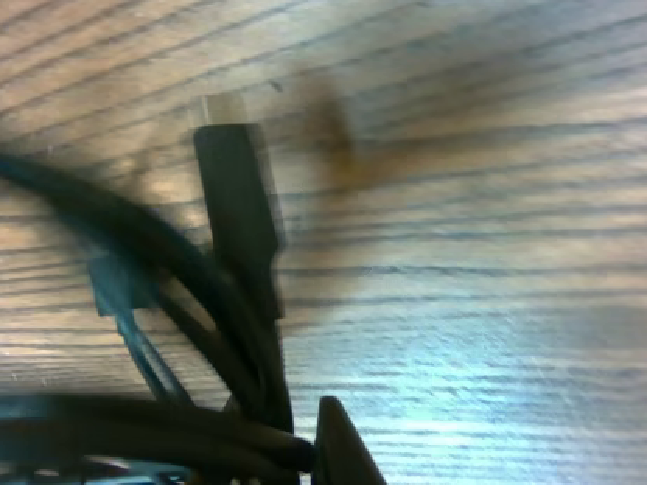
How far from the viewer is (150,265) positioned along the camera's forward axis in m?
0.153

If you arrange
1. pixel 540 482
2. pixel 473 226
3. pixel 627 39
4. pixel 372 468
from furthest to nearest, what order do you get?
1. pixel 540 482
2. pixel 473 226
3. pixel 627 39
4. pixel 372 468

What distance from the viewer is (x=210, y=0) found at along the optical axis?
0.413 feet

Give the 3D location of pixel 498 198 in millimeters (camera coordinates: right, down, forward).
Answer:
(44, -11, 129)

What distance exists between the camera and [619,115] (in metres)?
0.118

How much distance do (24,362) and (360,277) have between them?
0.130m

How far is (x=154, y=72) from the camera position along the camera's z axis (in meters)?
0.135

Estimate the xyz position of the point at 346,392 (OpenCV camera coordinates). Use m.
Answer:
(0.007, 0.047, 0.157)

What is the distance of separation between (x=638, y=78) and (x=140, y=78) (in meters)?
0.123

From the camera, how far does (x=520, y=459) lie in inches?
6.04

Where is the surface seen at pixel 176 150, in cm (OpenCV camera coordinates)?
(-4.2, -2.6, 14.1)

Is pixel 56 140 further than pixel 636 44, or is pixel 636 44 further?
pixel 56 140

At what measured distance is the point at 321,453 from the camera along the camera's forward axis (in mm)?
71

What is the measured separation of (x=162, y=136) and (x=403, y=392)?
0.103m

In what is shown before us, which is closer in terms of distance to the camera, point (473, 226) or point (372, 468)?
point (372, 468)

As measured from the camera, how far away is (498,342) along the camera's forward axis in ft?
0.466

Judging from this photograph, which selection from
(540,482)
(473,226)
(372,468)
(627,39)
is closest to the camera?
(372,468)

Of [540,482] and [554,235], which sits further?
[540,482]

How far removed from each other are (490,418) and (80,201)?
14.0 cm

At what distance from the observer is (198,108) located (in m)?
0.136

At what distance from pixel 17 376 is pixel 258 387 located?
98 mm

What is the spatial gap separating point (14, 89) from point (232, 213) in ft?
0.247

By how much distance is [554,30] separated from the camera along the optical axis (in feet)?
0.375
